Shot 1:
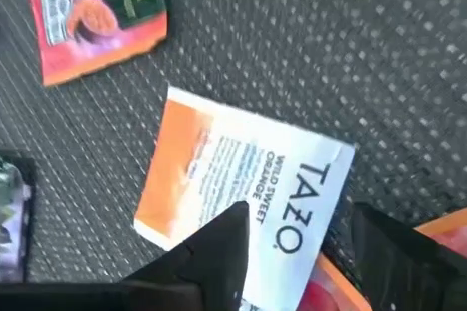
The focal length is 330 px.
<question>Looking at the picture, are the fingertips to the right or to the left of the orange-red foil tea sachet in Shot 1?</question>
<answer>Right.</answer>
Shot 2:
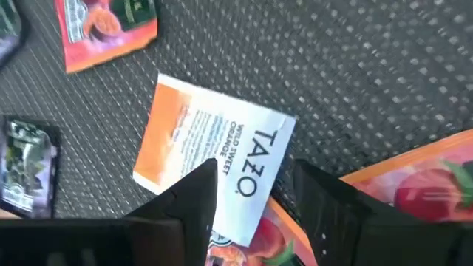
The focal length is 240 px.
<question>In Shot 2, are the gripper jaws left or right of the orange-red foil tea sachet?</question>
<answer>Right.</answer>
